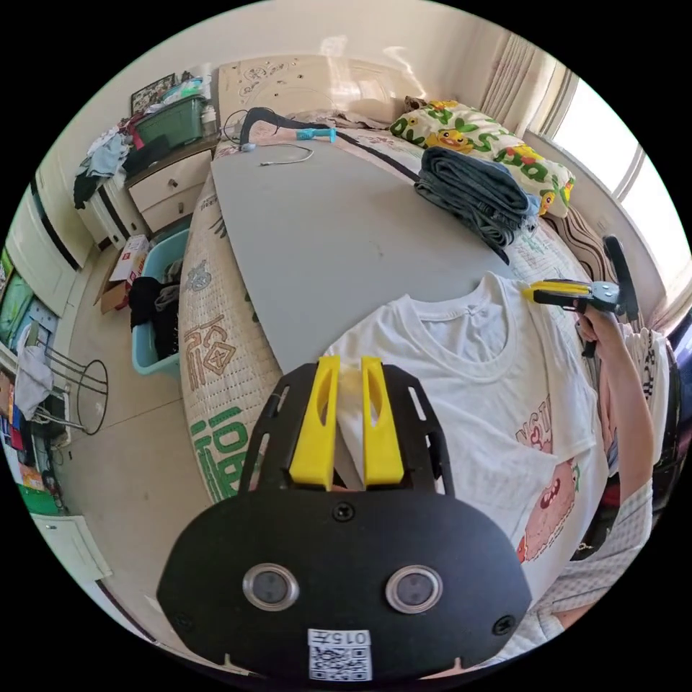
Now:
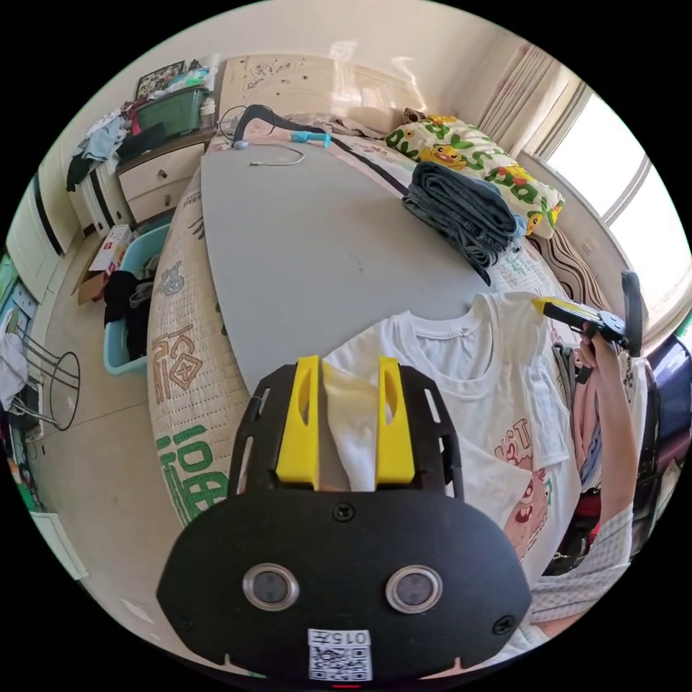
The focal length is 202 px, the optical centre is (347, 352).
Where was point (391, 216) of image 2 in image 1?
[404, 203]
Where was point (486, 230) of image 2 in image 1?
[500, 209]
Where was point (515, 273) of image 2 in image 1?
[533, 252]
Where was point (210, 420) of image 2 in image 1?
[246, 401]
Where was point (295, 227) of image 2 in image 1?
[314, 219]
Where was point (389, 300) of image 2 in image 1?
[410, 282]
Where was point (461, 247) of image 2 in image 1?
[477, 228]
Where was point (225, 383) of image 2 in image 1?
[258, 366]
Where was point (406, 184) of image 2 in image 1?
[416, 170]
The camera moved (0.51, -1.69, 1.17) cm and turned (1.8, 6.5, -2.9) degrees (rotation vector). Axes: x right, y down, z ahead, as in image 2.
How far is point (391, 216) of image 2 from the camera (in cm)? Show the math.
Match in image 1: (404, 203)
Lens distortion: too large to triangulate
Depth ≈ 40.5 cm
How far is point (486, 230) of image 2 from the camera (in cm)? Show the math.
Match in image 1: (500, 209)
Lens distortion: too large to triangulate
Depth ≈ 33.3 cm
